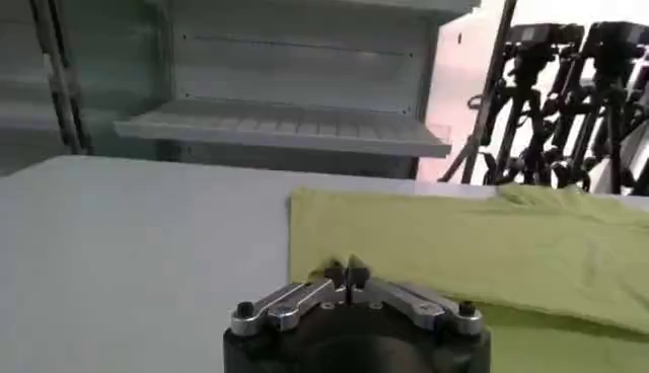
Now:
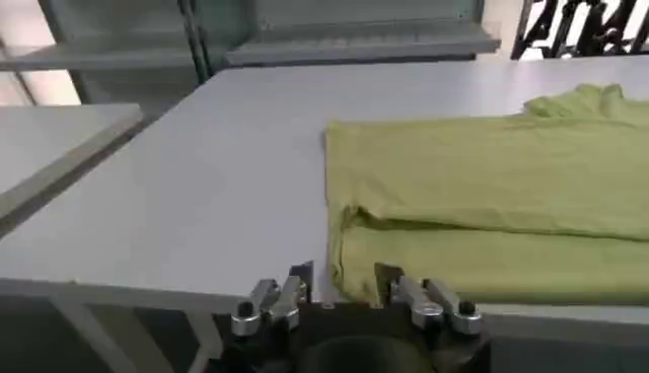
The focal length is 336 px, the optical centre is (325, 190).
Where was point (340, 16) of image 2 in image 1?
[273, 96]
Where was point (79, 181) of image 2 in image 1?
out of view
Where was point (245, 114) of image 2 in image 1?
[5, 277]
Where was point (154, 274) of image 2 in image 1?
out of view
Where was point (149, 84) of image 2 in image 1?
[15, 145]
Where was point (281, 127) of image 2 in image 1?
[55, 337]
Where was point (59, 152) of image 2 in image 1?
out of view
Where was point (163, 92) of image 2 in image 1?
[36, 157]
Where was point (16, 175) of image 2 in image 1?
out of view
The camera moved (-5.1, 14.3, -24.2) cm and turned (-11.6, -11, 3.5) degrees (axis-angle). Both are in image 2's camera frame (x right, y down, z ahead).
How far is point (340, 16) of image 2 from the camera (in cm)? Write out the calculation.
In image 1: (273, 96)
Lens distortion: small
With the camera's turn undone = (273, 96) rotated by (11.6, 11, -3.5) degrees = (328, 21)
Disparity in x = 328 - 340 = -12 px
Pixels from centre = 328 - 325 = 3 px
Depth = (focal length × move right - pixels from centre × move ahead) / disparity = (336 × (-5.1) - 3 × (-24.2)) / (-12) = (-1713.6 - (-72.6)) / (-12) = -1641 / (-12) = 136.8 cm
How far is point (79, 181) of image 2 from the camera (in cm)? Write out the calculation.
In image 1: out of view, so can't triangulate
Depth by eye ≈ 39.3 cm
